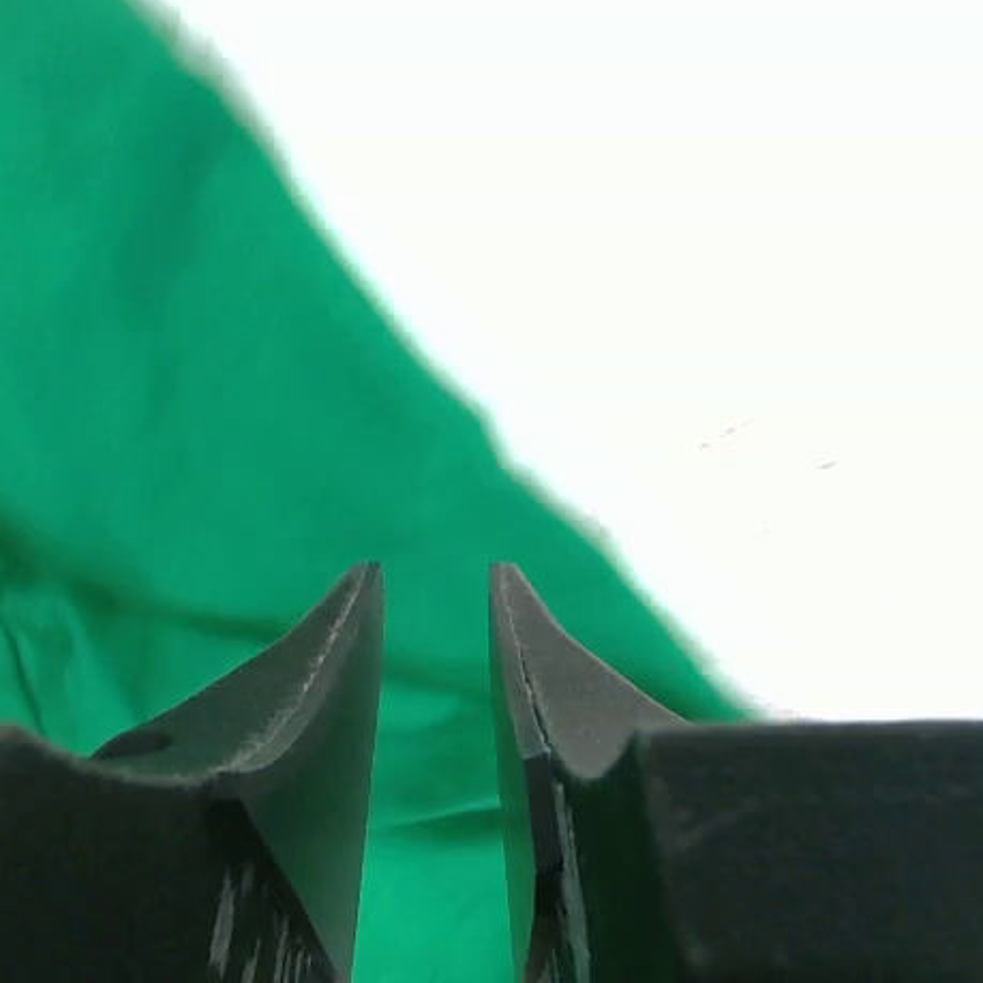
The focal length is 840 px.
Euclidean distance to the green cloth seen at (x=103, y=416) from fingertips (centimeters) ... 9
